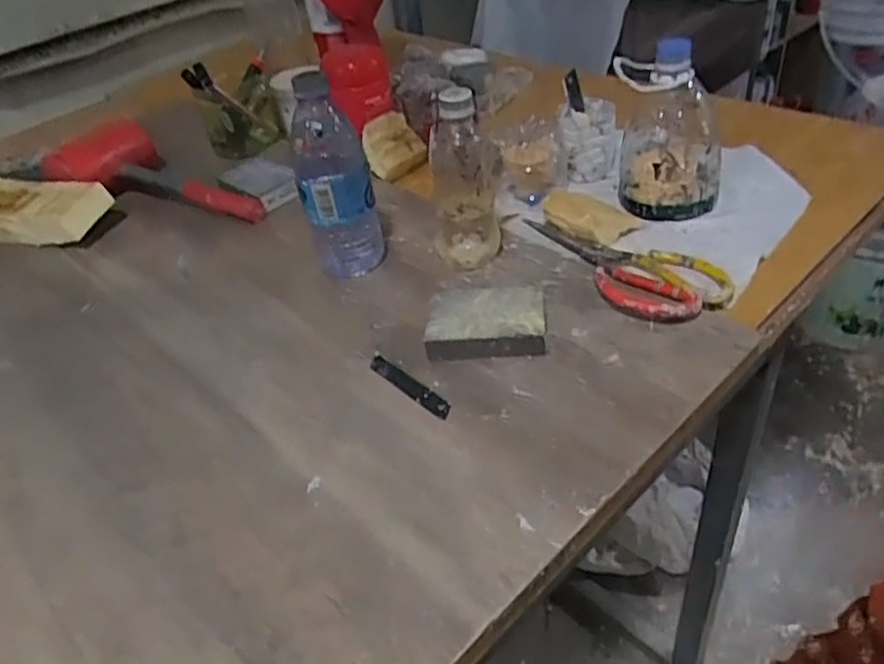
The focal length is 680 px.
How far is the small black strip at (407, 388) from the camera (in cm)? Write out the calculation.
Edge pixels: (372, 358), (449, 413)
Physical span: about 7.7 cm
Span in pixels = sqrt((449 - 372)^2 + (413 - 358)^2) = 95 px
Depth = focal length * physical span / span in pixels = 680 * 7.7 / 95 = 55.1 cm
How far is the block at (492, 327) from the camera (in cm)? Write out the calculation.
Edge pixels: (426, 326), (546, 319)
Physical span: about 10.4 cm
Span in pixels = sqrt((546 - 426)^2 + (326 - 319)^2) = 120 px
Depth = focal length * physical span / span in pixels = 680 * 10.4 / 120 = 58.9 cm
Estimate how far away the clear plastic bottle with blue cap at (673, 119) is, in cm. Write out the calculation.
Edge pixels: (676, 36), (667, 221)
Physical span: about 19.3 cm
Span in pixels = sqrt((676 - 667)^2 + (221 - 36)^2) = 185 px
Depth = focal length * physical span / span in pixels = 680 * 19.3 / 185 = 70.9 cm
